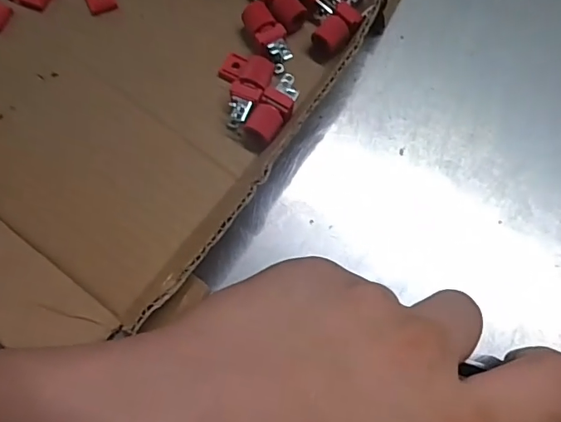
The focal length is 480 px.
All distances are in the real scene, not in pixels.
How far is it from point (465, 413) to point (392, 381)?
0.023 m

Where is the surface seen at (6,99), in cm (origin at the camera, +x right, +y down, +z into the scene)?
(-12.9, -5.2, 22.5)

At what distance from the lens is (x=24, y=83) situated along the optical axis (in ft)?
0.745

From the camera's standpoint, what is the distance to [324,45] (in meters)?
0.231

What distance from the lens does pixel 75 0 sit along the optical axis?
24.2cm

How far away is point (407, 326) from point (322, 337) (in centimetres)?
2.5

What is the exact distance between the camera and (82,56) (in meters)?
0.234

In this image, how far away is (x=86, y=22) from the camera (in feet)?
0.786

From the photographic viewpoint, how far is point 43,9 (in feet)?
0.785

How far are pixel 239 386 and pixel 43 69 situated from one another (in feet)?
0.602

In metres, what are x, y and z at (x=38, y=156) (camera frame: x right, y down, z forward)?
(-0.110, -0.025, 0.218)

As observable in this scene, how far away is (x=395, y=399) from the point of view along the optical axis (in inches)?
5.10

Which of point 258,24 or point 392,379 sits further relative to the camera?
point 258,24

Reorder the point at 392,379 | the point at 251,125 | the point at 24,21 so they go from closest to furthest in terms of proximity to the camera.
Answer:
the point at 392,379
the point at 251,125
the point at 24,21

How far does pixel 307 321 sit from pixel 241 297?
0.070 feet

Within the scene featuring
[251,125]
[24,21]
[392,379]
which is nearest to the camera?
[392,379]

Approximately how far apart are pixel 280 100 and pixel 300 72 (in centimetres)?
2.7

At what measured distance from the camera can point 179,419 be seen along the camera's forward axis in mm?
121

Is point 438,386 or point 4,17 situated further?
point 4,17

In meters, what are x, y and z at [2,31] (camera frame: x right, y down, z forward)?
(-0.135, -0.087, 0.234)

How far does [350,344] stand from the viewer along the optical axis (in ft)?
0.451

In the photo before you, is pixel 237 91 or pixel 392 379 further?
pixel 237 91

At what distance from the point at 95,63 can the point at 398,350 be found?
0.632 ft
